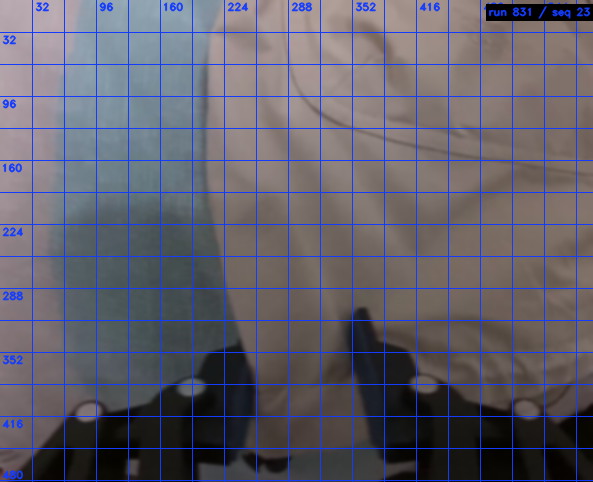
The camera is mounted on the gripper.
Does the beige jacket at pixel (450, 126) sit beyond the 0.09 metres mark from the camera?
Yes
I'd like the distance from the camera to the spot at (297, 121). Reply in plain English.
0.119 metres or so.
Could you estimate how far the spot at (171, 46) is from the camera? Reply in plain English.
It's roughly 0.127 metres from the lens.
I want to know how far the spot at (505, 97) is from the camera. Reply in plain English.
0.127 metres.
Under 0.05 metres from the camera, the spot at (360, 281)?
No
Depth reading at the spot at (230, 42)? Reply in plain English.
Roughly 0.123 metres from the viewpoint.
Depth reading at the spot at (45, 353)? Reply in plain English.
The camera is 0.119 metres from the spot at (45, 353).
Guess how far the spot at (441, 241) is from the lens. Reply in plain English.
0.123 metres or so.
